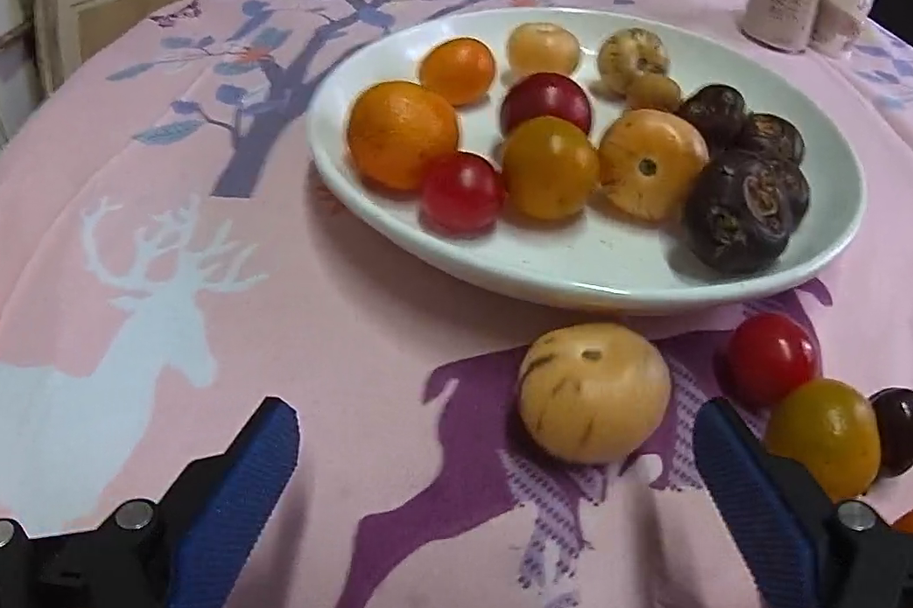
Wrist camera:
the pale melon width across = 1.6in
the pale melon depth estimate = 5.2in
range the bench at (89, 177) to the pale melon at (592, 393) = 11.1in
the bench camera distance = 9.2in
